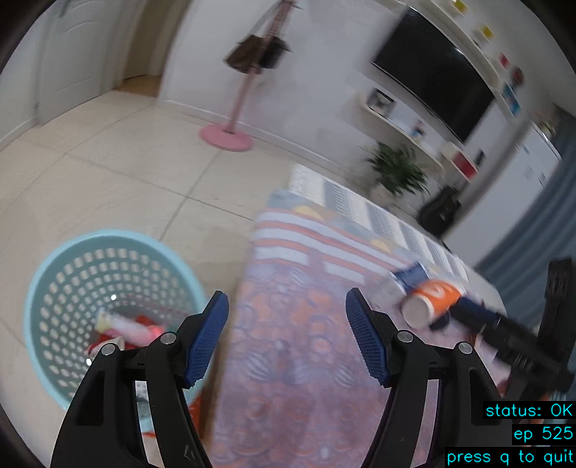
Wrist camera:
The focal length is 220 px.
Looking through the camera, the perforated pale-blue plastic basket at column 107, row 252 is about 25.5 centimeters away.
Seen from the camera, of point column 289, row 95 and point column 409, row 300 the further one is point column 289, row 95.
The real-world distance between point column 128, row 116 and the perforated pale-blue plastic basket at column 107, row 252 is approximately 143.9 centimeters.
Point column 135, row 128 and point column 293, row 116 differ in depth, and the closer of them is point column 135, row 128.
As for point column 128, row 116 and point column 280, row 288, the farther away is point column 128, row 116.
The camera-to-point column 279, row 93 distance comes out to 131.7 centimeters.
